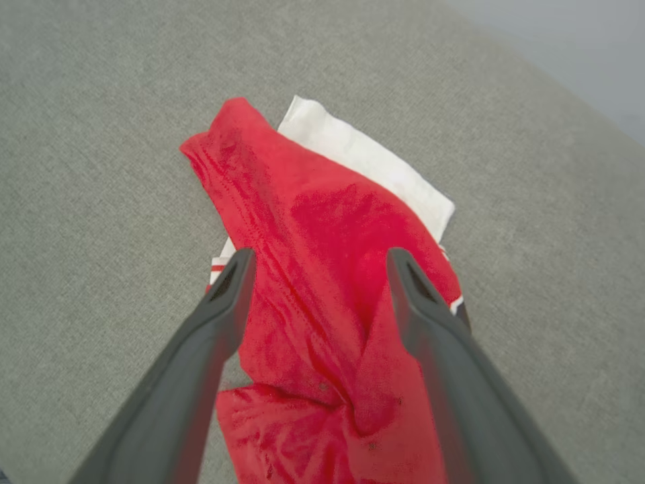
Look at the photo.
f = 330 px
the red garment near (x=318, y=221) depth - 160 millimetres
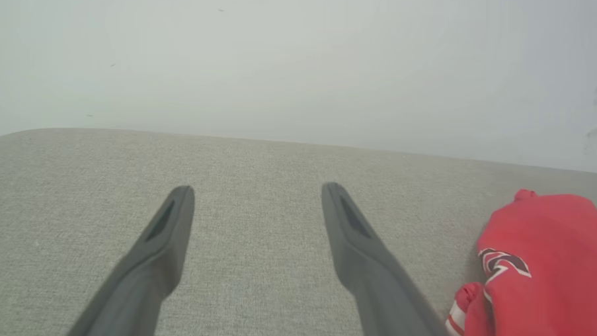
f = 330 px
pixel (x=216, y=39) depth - 594 millimetres
